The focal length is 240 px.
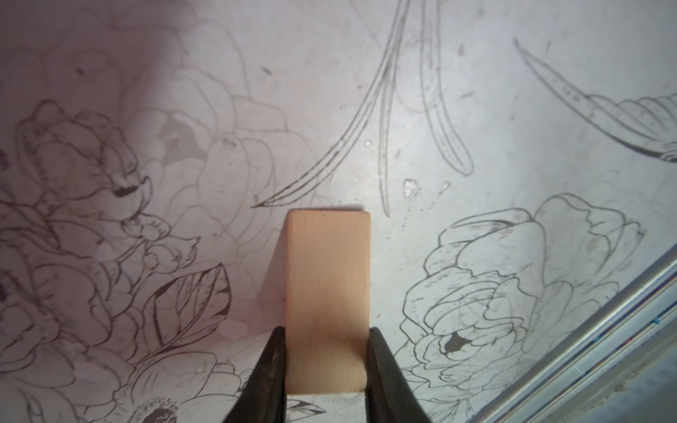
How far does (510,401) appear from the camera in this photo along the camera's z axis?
16.6cm

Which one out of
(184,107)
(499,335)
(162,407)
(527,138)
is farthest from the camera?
(499,335)

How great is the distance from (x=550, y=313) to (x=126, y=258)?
8.18 inches

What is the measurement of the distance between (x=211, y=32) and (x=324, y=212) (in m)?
0.058

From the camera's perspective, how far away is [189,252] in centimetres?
8.3

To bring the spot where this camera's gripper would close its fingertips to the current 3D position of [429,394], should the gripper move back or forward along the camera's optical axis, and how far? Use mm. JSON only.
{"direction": "forward", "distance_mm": 52}

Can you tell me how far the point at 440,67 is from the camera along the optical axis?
0.073m

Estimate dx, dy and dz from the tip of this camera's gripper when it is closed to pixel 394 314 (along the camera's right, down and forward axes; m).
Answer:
(0.032, -0.003, 0.018)

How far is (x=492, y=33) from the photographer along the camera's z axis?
0.072m

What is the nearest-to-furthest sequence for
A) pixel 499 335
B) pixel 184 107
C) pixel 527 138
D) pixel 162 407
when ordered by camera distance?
pixel 184 107
pixel 527 138
pixel 162 407
pixel 499 335

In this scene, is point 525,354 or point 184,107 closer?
point 184,107

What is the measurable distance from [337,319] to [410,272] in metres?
0.038

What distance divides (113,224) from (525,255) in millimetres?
167

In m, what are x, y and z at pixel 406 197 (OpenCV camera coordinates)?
(0.030, -0.004, 0.089)

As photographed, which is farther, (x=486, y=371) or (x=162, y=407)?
(x=486, y=371)

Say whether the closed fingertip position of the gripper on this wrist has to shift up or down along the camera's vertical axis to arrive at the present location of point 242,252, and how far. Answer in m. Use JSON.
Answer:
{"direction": "up", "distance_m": 0.035}

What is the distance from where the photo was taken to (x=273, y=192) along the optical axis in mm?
79

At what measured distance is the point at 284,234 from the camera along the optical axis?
0.283 feet

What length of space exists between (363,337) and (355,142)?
0.067 m

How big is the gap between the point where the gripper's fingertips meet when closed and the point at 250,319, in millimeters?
33

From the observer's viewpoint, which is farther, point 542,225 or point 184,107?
point 542,225

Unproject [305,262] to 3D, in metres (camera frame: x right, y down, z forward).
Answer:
(-0.008, 0.019, 0.088)

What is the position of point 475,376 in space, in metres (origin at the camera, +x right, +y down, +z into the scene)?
(0.093, 0.099, 0.148)

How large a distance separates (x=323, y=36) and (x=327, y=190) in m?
0.042

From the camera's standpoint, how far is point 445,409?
0.159 meters

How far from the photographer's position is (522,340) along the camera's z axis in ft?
0.464

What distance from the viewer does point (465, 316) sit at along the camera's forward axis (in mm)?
123
